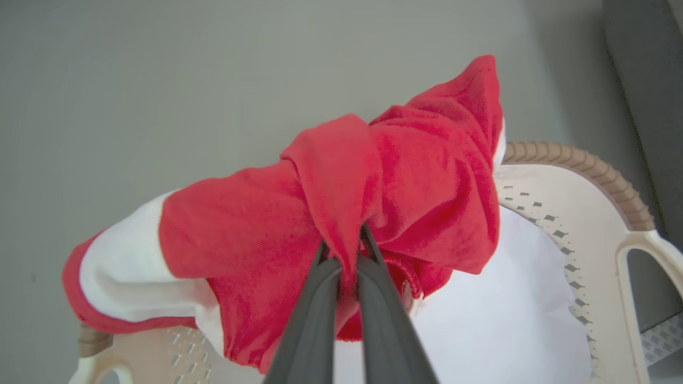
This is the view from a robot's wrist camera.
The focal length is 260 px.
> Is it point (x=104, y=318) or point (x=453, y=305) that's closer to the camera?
point (x=104, y=318)
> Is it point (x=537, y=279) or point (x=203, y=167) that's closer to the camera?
point (x=537, y=279)
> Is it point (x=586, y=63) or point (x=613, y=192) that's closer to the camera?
point (x=613, y=192)
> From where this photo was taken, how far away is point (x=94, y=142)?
about 26.6 centimeters
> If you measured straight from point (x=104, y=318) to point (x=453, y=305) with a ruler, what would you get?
about 22.9 centimeters
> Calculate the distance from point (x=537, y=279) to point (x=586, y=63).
about 30.5 centimeters
